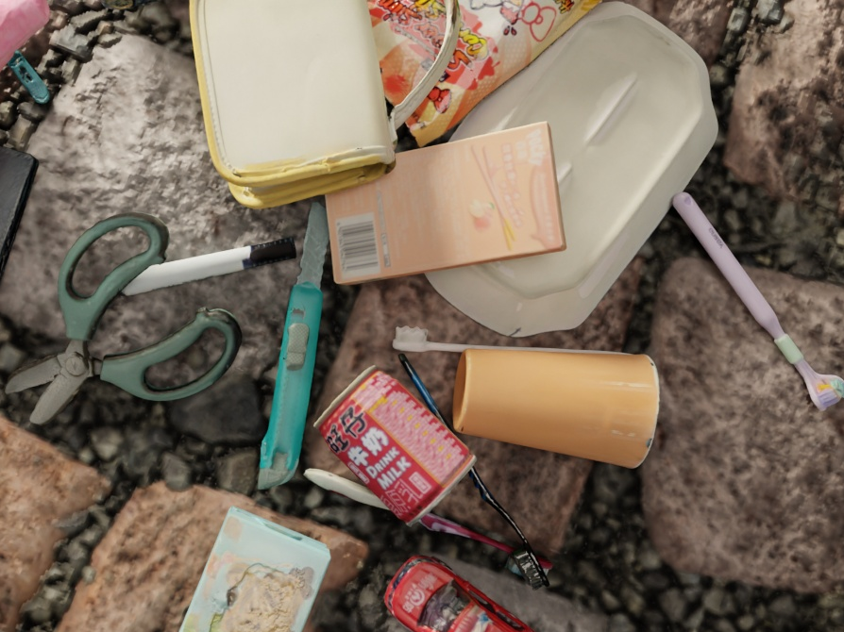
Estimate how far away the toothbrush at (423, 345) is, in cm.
62.0
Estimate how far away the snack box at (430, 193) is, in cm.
58.9
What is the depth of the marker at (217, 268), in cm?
61.3
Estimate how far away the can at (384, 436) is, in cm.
58.4
